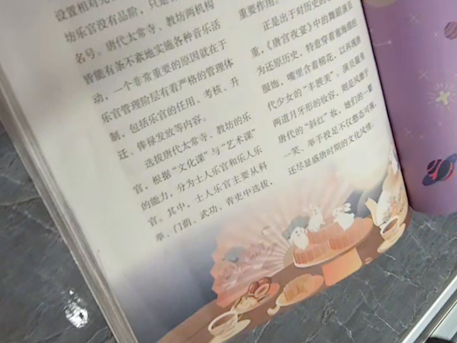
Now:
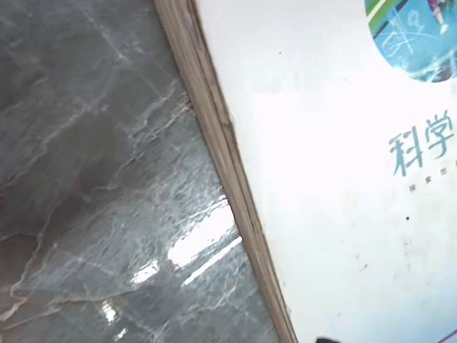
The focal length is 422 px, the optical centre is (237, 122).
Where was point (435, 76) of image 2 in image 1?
moved
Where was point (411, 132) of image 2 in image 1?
moved
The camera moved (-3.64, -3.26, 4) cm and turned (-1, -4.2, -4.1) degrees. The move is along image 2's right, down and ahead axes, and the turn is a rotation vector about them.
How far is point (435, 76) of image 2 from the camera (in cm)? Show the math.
In image 1: it moved, so can't triangulate
Depth by eye ≈ 16.2 cm
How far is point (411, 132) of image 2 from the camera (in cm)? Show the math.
In image 1: it moved, so can't triangulate
Depth by eye ≈ 16.4 cm
